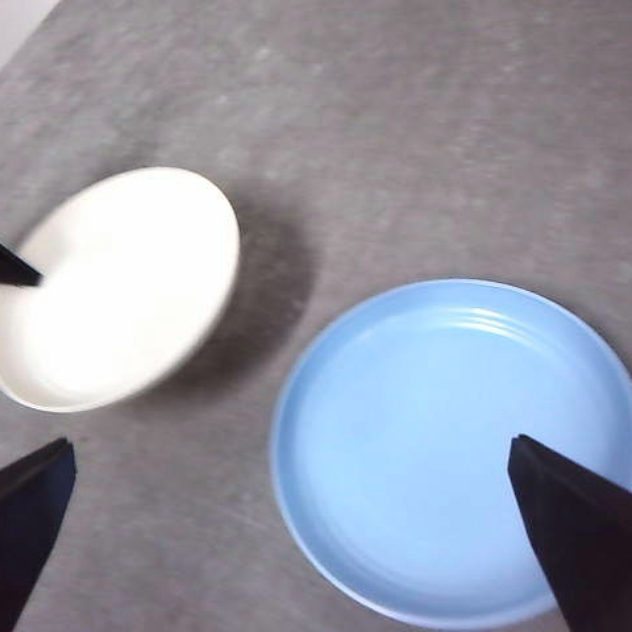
Prompt: Does hugging the right side of the frame give less or more clearance from the white plate at x=136, y=257 than hugging the left side?
Response: More.

Prompt: If the image were rotated a full 360 degrees, which side would the white plate at x=136, y=257 be on, right or left?
Response: Left.

